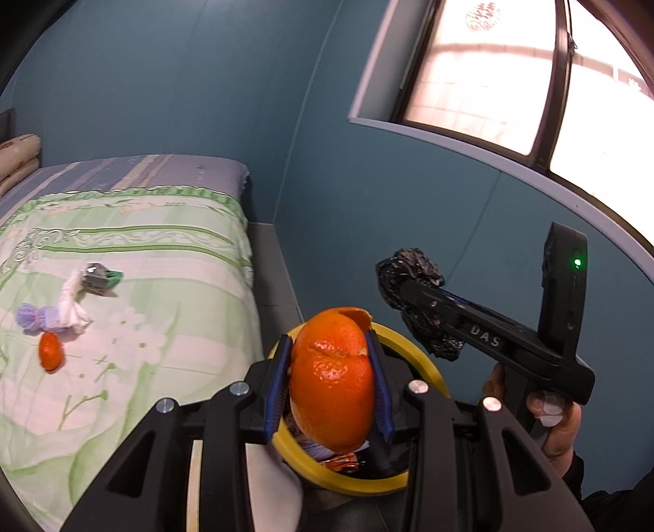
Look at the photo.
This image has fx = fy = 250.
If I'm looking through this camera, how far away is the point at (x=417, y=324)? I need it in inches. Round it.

9 inches.

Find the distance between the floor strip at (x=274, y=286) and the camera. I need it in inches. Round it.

51 inches.

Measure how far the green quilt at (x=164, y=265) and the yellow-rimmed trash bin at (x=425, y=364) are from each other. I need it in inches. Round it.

19 inches.

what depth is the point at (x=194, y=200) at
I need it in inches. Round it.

25 inches.

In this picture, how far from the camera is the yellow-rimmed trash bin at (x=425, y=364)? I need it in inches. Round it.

14 inches.

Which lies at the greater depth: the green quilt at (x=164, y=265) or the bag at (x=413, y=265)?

The green quilt.

